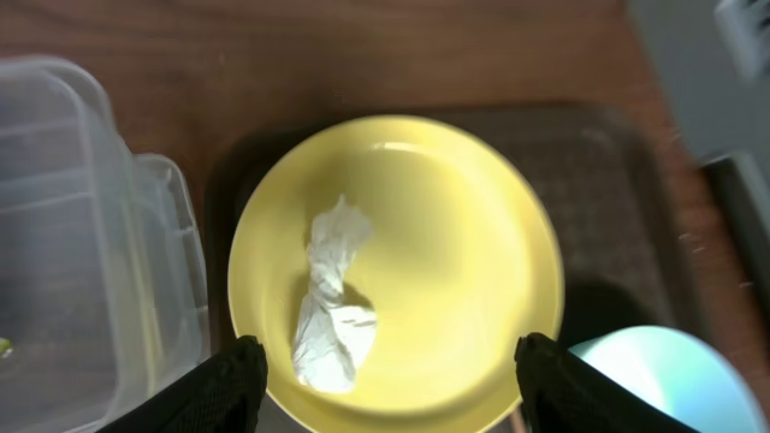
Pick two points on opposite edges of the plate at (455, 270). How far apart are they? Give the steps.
Actual size ~ 18.6 cm
Opposite edges: (229, 274), (561, 274)
Size in pixels = 561 - 229 = 332 px
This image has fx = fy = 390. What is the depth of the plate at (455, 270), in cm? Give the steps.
Depth = focal length * actual size / size in pixels = 390 * 18.6 / 332 = 21.8 cm
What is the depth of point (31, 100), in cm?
14.4
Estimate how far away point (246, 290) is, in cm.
20.9
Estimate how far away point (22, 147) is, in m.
0.175
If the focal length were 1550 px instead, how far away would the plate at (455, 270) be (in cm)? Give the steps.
Depth = focal length * actual size / size in pixels = 1550 * 18.6 / 332 = 86.8 cm
